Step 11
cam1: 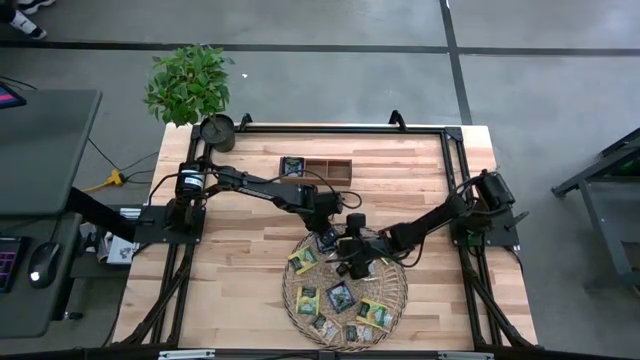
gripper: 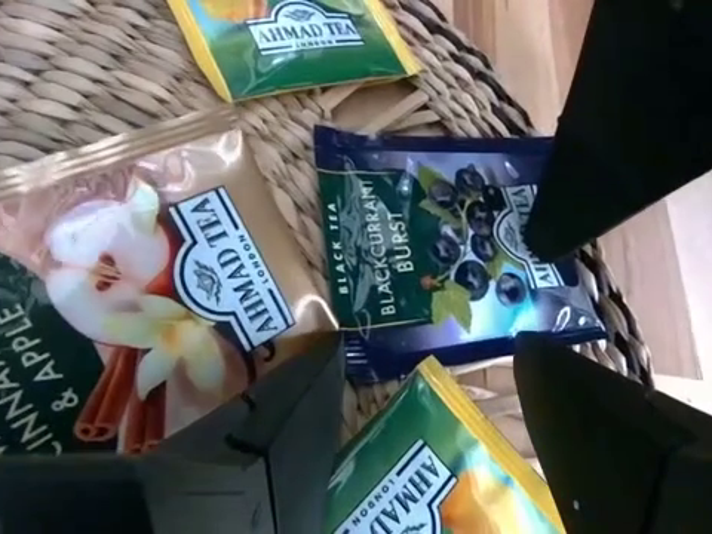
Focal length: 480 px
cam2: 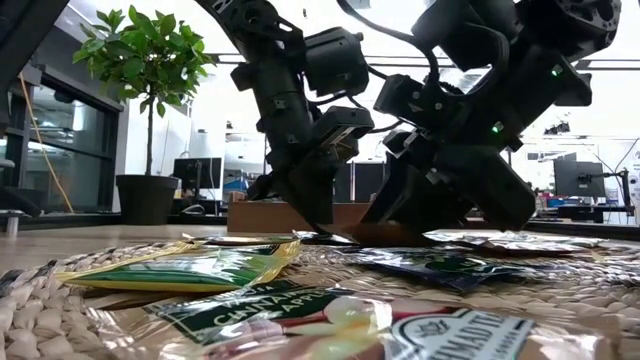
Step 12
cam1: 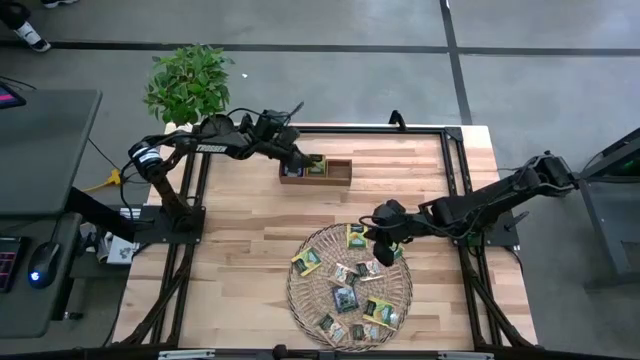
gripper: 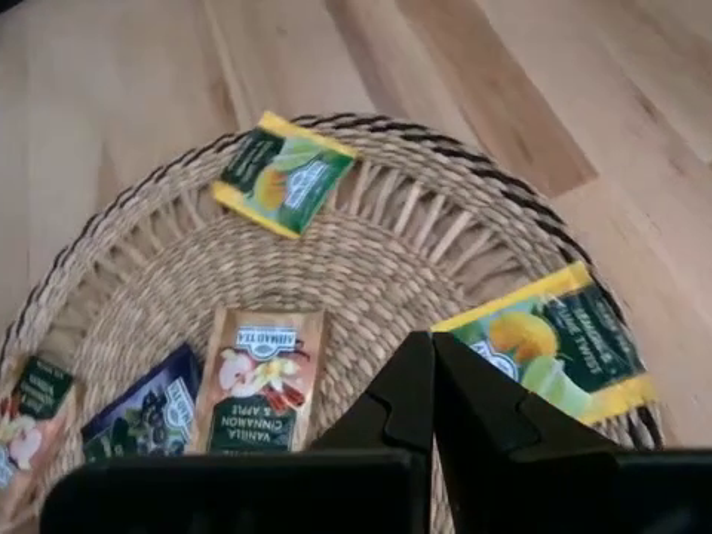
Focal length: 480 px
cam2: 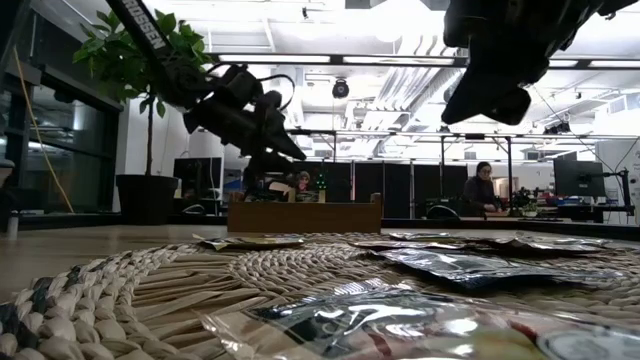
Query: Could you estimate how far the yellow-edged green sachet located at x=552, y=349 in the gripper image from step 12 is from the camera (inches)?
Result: 8.0 inches.
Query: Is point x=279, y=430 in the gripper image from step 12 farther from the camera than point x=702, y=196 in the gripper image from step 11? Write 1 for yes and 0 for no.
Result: 1
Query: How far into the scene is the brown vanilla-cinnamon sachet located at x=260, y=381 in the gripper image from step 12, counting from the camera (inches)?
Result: 9.7 inches.
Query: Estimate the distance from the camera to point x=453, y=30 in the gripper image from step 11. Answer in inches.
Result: 6.0 inches.
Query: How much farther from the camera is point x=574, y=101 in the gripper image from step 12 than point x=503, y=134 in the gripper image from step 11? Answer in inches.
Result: 4.5 inches.
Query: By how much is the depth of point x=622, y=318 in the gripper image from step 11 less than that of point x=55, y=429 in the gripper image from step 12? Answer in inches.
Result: 5.8 inches.
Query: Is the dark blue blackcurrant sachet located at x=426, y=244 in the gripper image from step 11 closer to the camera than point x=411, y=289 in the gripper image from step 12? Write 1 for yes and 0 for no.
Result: 1
